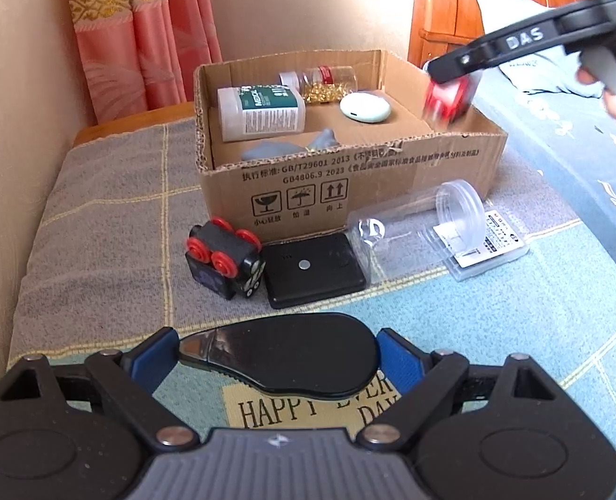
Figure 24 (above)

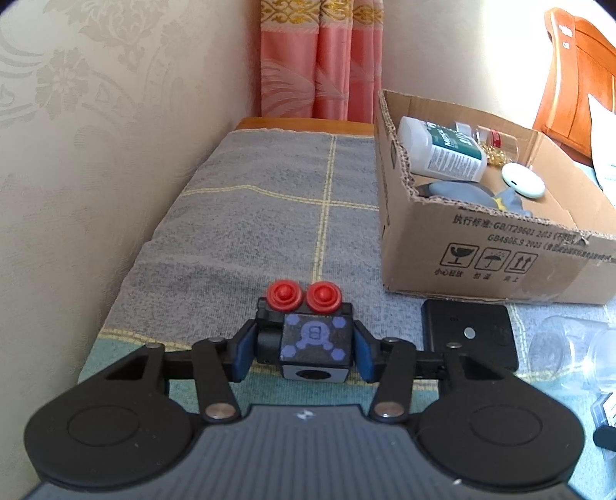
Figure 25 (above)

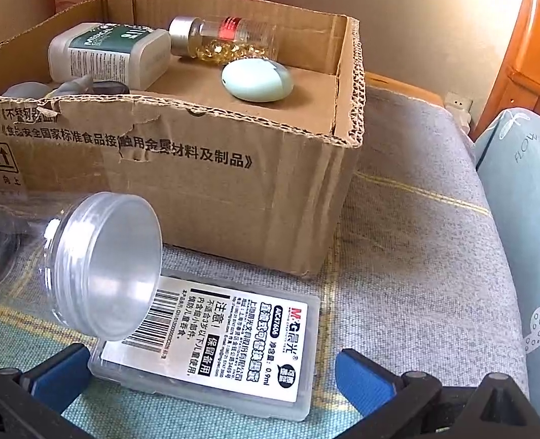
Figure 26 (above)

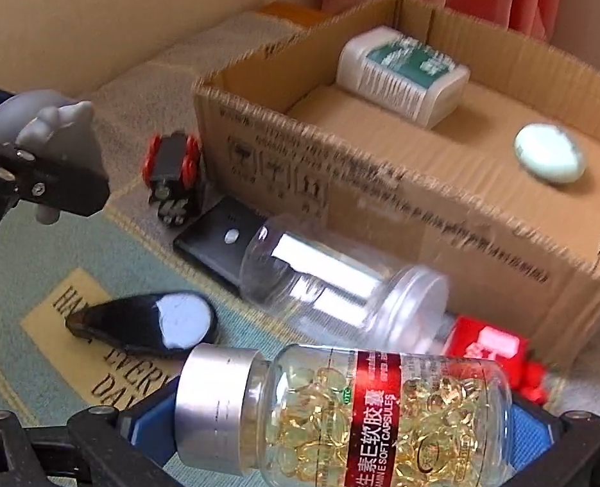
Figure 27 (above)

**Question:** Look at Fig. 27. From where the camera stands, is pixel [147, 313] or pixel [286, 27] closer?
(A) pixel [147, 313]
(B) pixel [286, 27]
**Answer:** A

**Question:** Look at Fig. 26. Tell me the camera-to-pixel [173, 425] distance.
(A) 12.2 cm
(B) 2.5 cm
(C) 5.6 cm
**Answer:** A

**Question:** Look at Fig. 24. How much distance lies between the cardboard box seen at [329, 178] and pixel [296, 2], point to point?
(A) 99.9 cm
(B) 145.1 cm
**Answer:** A

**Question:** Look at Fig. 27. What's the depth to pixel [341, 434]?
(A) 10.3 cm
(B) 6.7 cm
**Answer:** A

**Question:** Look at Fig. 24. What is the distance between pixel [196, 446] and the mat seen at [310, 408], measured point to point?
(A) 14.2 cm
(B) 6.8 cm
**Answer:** A

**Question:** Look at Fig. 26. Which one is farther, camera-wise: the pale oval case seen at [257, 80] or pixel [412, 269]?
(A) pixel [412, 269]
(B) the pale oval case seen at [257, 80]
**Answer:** B

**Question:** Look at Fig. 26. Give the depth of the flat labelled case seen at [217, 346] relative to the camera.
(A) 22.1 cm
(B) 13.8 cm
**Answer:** B

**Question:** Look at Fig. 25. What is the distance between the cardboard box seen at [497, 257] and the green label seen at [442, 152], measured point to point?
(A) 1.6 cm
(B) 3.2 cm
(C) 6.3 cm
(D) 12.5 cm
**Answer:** D

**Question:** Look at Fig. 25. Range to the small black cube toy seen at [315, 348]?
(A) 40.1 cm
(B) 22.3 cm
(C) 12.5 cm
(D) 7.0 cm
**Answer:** C

